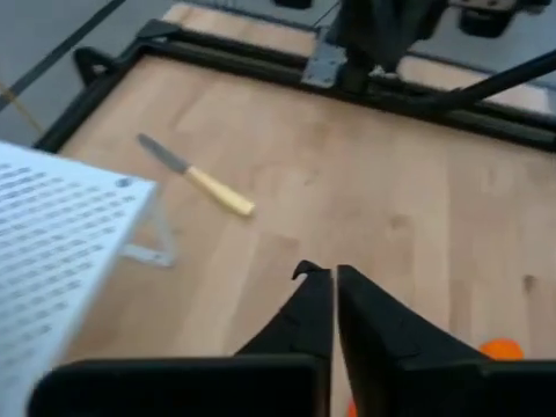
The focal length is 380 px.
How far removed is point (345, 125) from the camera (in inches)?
23.10

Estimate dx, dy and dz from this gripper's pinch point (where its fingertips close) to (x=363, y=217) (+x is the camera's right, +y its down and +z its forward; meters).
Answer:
(0.096, -0.009, 0.378)

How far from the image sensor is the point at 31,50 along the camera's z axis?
2092mm

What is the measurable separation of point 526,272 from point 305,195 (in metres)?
0.296

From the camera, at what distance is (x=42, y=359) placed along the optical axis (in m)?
0.238

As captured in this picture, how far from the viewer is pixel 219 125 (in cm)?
56.8

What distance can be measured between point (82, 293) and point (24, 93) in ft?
6.783

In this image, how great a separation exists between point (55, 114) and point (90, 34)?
693 millimetres

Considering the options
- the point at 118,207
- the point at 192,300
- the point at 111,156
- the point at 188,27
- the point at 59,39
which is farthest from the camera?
the point at 59,39

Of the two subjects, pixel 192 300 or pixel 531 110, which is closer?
pixel 192 300

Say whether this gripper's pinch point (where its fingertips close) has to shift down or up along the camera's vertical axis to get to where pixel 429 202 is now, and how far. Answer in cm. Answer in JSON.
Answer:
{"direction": "up", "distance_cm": 2.9}

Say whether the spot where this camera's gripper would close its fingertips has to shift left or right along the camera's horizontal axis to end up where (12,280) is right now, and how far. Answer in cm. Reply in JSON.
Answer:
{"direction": "left", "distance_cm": 20.0}

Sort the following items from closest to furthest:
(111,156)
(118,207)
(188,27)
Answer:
1. (118,207)
2. (111,156)
3. (188,27)

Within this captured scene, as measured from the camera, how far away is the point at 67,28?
2.240 metres

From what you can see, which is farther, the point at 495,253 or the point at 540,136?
the point at 540,136

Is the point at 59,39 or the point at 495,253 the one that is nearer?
the point at 495,253

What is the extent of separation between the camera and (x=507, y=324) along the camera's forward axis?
1.347 ft

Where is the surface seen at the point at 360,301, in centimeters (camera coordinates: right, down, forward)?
(1.8, 2.0, 8.0)

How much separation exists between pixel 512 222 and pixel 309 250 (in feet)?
0.947

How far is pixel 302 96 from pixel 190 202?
10.70 inches

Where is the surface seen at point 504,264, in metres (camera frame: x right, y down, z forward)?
(0.287, 0.071, 0.458)

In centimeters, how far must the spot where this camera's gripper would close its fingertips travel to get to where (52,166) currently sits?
30.8

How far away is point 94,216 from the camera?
0.303m

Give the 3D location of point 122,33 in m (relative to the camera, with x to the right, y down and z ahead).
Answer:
(-0.914, -1.033, 2.249)

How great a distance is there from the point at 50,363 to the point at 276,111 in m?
0.456

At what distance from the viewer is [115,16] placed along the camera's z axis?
2344 mm

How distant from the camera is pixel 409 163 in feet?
1.800
